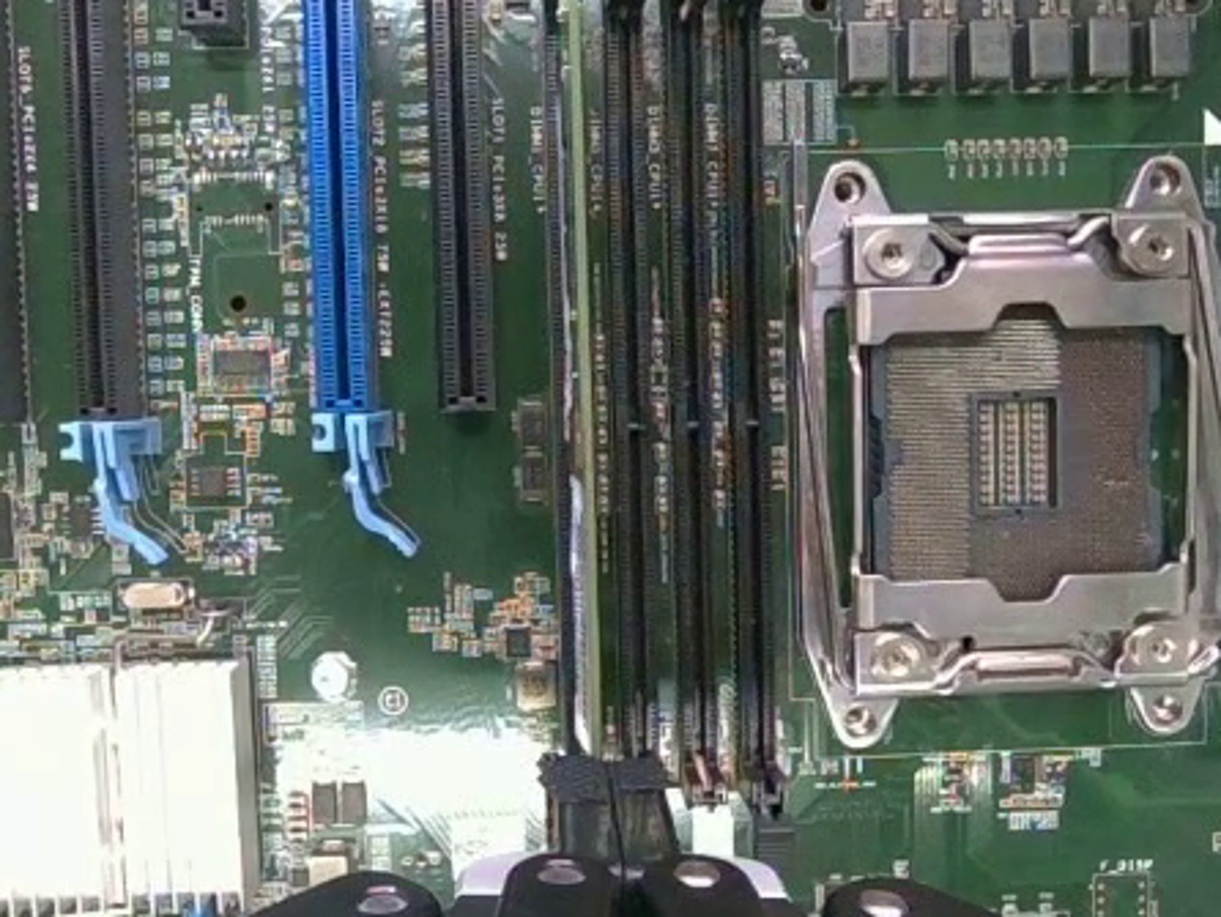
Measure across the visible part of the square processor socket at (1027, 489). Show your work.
Real size ≈ 8.4 cm
Opposite edges: (1017, 211), (1035, 689)
Apparent size = √((1035 − 1017)² + (689 − 211)²) = 478 px
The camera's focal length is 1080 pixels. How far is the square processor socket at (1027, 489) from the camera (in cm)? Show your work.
Distance from the camera = focal length × real size ÷ apparent size = 1080 × 8.4 ÷ 478 = 19.0 cm
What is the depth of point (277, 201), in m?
0.187
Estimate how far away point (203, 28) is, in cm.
18.1
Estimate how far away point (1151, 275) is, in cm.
18.5
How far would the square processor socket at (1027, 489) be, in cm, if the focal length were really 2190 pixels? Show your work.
Distance from the camera = focal length × real size ÷ apparent size = 2190 × 8.4 ÷ 478 = 38.5 cm
